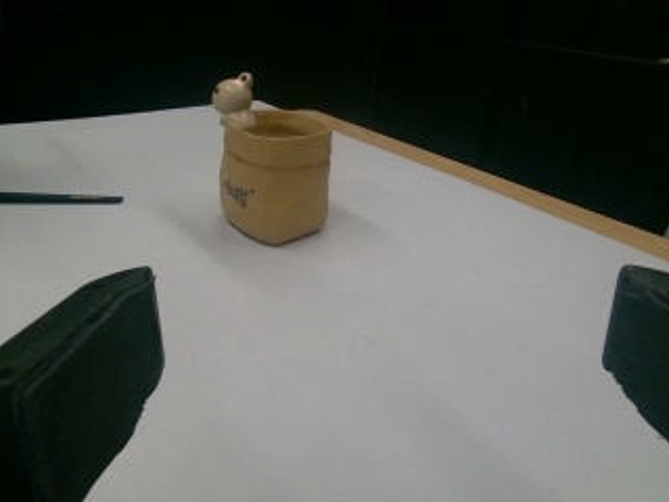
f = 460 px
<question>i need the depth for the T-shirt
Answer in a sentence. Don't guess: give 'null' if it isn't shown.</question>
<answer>null</answer>
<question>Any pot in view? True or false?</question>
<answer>True.</answer>
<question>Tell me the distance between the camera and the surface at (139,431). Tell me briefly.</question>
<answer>Close to 18.5 centimeters.</answer>
